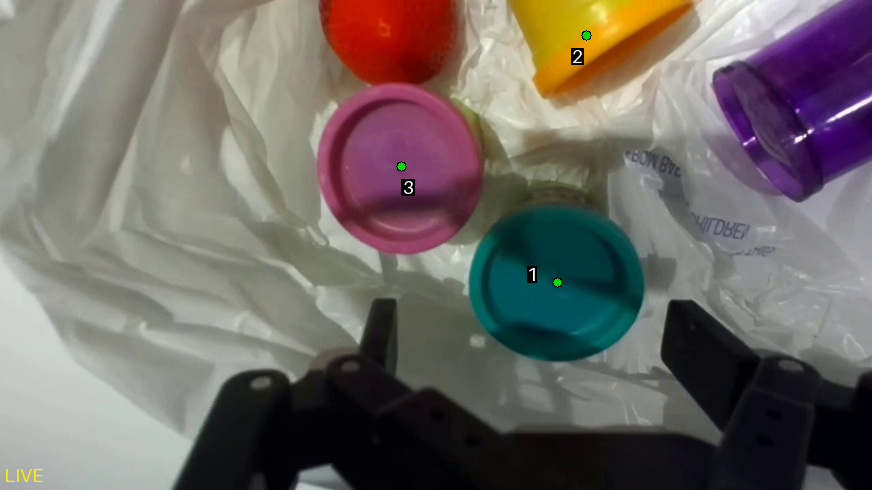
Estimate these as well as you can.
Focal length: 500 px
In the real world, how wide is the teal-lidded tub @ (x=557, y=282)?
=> roughly 5.0 centimetres
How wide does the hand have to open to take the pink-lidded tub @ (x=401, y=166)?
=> It's about 5.0 centimetres across.
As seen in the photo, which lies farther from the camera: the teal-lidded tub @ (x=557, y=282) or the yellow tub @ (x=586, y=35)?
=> The teal-lidded tub, it's more distant.
